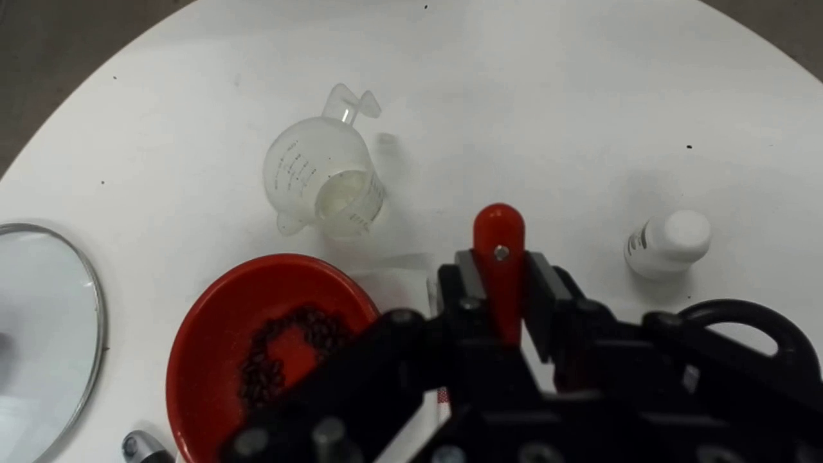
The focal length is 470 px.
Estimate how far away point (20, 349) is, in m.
0.443
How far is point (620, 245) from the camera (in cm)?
37.6
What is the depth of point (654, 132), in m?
0.389
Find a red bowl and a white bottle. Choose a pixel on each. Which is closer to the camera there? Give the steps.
Red bowl: pixel (281, 281), depth ~ 36.0 cm
White bottle: pixel (667, 245), depth ~ 31.0 cm
Comparison: 31.0 < 36.0
Closer to the camera: white bottle
